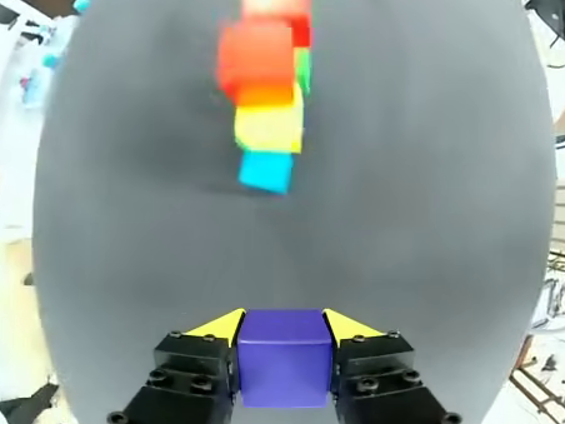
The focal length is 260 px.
**Question:** Quick one: the purple cube located at column 284, row 355 nearer the lens than the spot at column 486, row 85? Write 1 for yes and 0 for no.
**Answer:** 1

**Question:** Quick one: the spot at column 359, row 328 nearer the lens than the spot at column 408, row 318? Write 1 for yes and 0 for no.
**Answer:** 1

**Question:** How far away from the viewer does the spot at column 210, row 34 sit? A rough figure will do. Say it as you would aloud.
**Answer:** Two hundred seventeen millimetres.

